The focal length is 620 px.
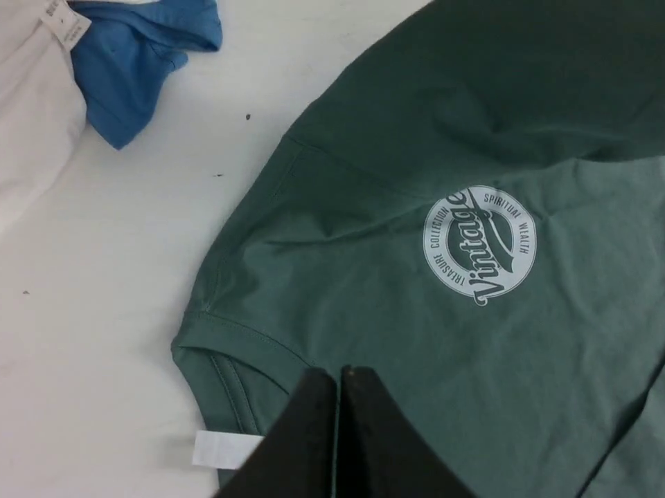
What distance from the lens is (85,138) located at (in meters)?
0.425

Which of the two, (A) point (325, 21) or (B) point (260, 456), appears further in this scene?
(A) point (325, 21)

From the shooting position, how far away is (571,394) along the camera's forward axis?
0.430 meters

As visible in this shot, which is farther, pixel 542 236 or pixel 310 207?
pixel 542 236

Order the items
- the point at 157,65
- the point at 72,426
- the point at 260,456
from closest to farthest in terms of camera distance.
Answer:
1. the point at 260,456
2. the point at 72,426
3. the point at 157,65

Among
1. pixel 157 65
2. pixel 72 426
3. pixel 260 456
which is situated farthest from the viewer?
pixel 157 65

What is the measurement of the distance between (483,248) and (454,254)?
21 mm

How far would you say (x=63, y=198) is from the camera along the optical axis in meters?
0.416

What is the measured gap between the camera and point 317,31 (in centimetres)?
45.8

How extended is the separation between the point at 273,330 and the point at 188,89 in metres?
0.179

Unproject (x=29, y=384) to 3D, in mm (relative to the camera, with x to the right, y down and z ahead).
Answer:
(-191, 85, 393)

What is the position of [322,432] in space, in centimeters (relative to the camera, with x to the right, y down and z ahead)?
(-0.1, 2.6, 8.9)

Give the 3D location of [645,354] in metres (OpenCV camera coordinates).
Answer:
(0.219, 0.074, 0.442)

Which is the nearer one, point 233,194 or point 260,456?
point 260,456

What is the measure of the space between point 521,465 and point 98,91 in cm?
36.9

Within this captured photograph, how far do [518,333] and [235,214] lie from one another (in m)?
0.211

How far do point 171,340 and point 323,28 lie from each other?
24.7 centimetres

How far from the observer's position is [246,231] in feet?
1.379

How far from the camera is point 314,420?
92 mm

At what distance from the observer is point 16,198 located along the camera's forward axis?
1.324 ft

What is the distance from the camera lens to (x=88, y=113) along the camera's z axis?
40.8cm

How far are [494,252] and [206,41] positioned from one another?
24.9 centimetres

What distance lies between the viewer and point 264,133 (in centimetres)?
44.0
